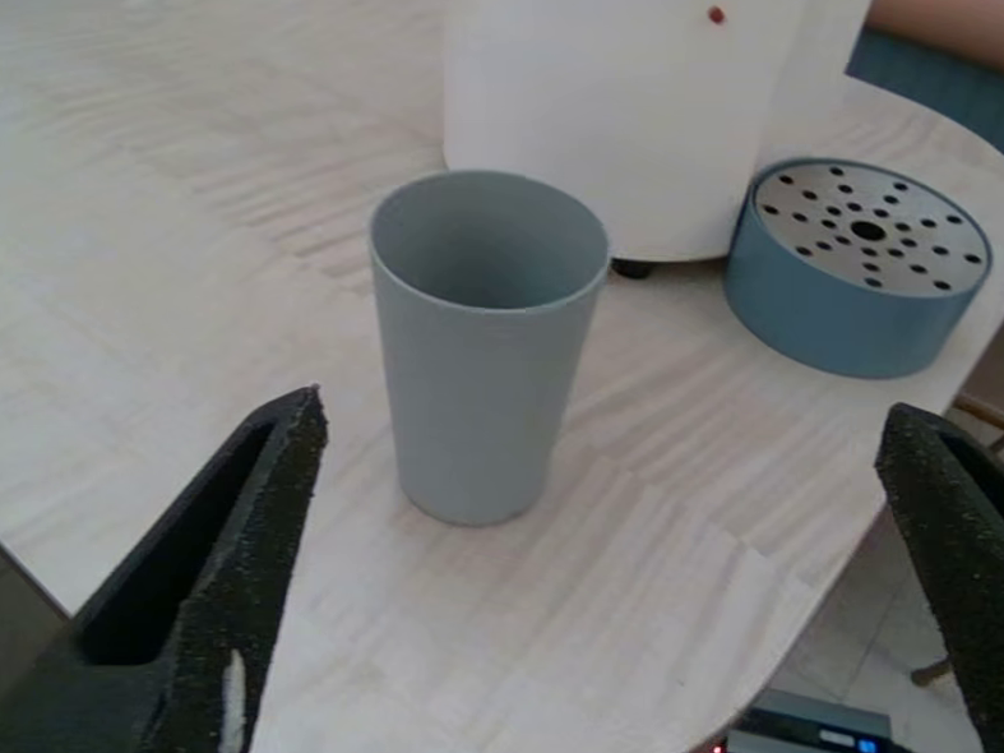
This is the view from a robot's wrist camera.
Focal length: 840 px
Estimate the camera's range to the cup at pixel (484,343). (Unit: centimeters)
The z-distance from the camera to the cup at pixel (484,343) is 25.7cm.
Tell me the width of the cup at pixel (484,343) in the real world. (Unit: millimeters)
For the cup at pixel (484,343), the width is 67mm.
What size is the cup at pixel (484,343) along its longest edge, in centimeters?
The maximum extent of the cup at pixel (484,343) is roughly 13.2cm.
